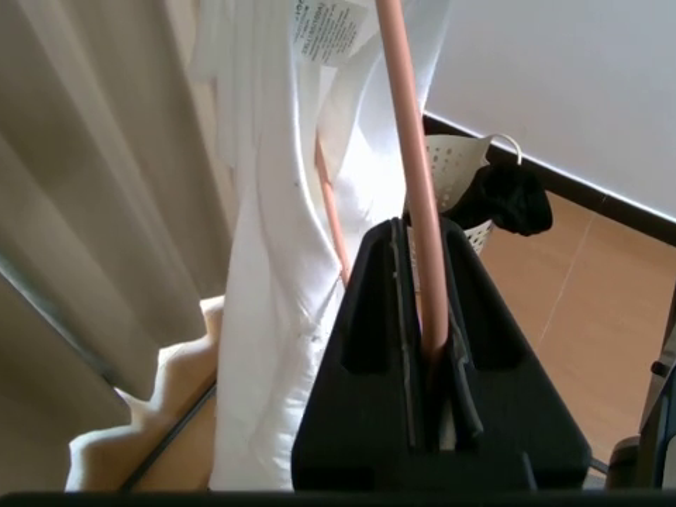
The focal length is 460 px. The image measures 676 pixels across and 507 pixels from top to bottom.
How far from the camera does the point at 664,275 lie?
1400mm

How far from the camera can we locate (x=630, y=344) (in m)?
1.253

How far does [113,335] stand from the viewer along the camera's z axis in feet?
3.197

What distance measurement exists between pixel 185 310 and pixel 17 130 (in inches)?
21.95

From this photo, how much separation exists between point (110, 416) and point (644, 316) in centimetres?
147.1

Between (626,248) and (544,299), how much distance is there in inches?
15.57

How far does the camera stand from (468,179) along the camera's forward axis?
1346 mm

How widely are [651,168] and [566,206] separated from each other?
29.8 cm

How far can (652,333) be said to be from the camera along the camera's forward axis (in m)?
1.274

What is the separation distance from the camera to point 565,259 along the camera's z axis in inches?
57.01

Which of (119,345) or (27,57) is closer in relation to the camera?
(27,57)

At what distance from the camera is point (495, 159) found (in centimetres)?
132.8

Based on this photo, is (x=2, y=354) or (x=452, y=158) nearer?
(x=2, y=354)

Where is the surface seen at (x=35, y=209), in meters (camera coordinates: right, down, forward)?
(-0.458, -0.068, 0.735)

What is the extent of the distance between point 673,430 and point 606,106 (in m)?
1.343

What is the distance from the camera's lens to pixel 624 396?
115.7 cm

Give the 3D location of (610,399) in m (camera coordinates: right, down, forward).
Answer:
(0.723, 0.388, 1.152)

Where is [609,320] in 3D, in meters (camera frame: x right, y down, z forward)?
(0.812, 0.201, 1.304)

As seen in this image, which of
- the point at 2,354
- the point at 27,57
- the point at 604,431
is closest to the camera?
the point at 27,57

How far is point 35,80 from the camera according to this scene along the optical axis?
2.055ft

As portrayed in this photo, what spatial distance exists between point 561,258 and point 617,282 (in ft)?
0.610

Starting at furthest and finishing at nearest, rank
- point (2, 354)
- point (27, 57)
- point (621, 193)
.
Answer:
point (621, 193) > point (2, 354) > point (27, 57)

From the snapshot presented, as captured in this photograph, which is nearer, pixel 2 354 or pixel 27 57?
pixel 27 57
